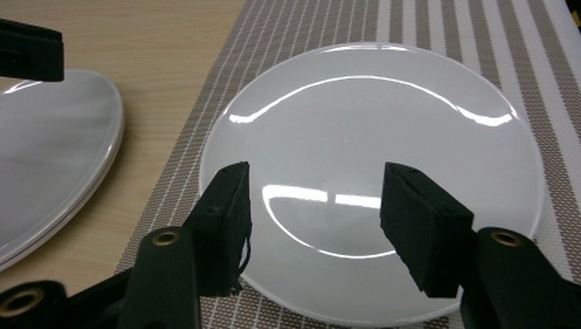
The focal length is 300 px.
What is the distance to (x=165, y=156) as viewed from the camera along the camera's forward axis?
0.238 m

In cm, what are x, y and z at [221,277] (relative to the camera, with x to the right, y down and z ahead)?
(-1.6, 2.7, 7.1)

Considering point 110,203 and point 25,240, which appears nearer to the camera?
point 25,240

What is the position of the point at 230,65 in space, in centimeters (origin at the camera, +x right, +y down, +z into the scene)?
(-5.7, -9.5, 28.6)

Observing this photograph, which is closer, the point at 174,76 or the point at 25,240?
the point at 25,240

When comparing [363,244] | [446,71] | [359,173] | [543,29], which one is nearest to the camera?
[363,244]

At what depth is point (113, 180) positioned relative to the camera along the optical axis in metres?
0.236

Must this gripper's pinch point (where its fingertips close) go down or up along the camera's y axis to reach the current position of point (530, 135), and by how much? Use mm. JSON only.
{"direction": "up", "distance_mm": 24}

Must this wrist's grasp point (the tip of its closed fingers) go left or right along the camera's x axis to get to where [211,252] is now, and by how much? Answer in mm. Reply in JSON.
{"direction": "left", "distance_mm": 27}

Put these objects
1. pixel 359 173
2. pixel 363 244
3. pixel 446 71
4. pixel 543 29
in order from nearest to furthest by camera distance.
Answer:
pixel 363 244 < pixel 359 173 < pixel 446 71 < pixel 543 29

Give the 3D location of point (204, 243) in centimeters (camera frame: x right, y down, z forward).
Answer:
(-2.0, 1.8, 7.0)

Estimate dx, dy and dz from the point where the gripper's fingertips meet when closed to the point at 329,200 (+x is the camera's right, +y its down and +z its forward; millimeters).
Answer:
(16, 17, 78)

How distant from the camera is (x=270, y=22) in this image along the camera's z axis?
0.314m

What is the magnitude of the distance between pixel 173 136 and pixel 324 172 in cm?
13.3

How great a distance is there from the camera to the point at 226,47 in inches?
11.97

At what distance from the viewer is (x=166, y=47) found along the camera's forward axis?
1.069 feet

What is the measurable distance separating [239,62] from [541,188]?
9.80 inches

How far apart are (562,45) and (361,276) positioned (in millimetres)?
236

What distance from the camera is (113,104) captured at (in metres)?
0.253

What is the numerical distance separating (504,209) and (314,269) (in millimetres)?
112

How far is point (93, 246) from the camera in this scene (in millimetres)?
206

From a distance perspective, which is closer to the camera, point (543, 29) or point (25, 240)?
point (25, 240)

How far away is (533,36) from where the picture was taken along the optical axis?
0.236m

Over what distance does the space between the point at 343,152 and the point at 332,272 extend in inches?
3.26

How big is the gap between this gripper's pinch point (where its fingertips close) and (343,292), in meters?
0.071

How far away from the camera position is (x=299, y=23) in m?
0.302

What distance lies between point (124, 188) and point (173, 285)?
8.09 inches
